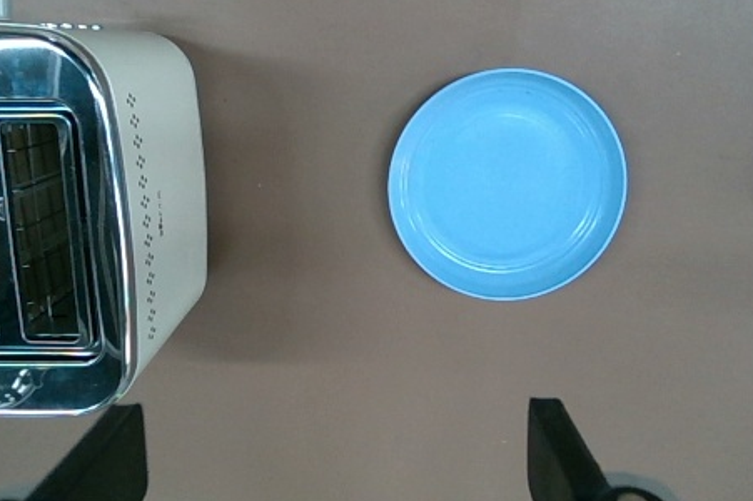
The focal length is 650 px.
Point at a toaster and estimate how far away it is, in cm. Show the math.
Position in the image: (74, 114)
Edges: (24, 23), (54, 413)
Apparent span = sqrt((54 - 24)^2 + (413 - 23)^2) = 391 px
Physical span ≈ 24.5 cm
Distance = focal length * physical span / apparent span = 650 * 24.5 / 391 = 40.7 cm
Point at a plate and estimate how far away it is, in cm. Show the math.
Position in the image: (508, 162)
Edges: (389, 184), (626, 184)
Apparent span = 626 - 389 = 237 px
Physical span ≈ 19.8 cm
Distance = focal length * physical span / apparent span = 650 * 19.8 / 237 = 54.3 cm
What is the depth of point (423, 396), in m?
0.603
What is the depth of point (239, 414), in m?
0.611
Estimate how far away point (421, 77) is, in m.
0.545
